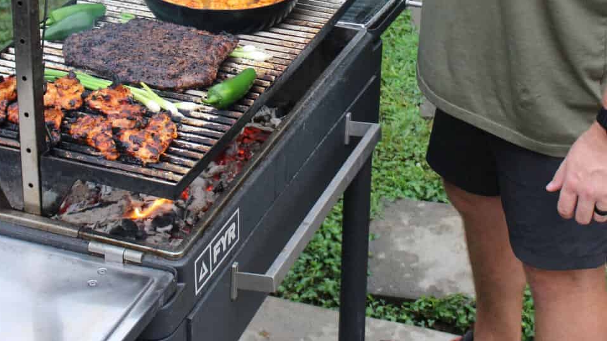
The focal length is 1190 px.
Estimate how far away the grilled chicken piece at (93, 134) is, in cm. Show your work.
Opposite edges: (68, 125), (119, 154)
Physical span ≈ 10.4 cm
Apparent span = √((119 - 68)² + (154 - 125)²) = 59 px
Depth = focal length × physical span / apparent span = 1190 × 10.4 / 59 = 209.8 cm
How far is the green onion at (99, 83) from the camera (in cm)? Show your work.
Opposite edges: (47, 68), (195, 111)
Physical span ≈ 29.3 cm
Apparent span = √((195 - 47)² + (111 - 68)²) = 154 px
Depth = focal length × physical span / apparent span = 1190 × 29.3 / 154 = 226.4 cm
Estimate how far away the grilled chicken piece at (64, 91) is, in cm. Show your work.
Opposite edges: (43, 95), (84, 96)
Physical span ≈ 7.7 cm
Apparent span = √((84 - 43)² + (96 - 95)²) = 41 px
Depth = focal length × physical span / apparent span = 1190 × 7.7 / 41 = 223.5 cm
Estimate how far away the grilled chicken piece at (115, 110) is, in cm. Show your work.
Opposite edges: (92, 90), (142, 126)
Physical span ≈ 11.4 cm
Apparent span = √((142 - 92)² + (126 - 90)²) = 62 px
Depth = focal length × physical span / apparent span = 1190 × 11.4 / 62 = 218.8 cm
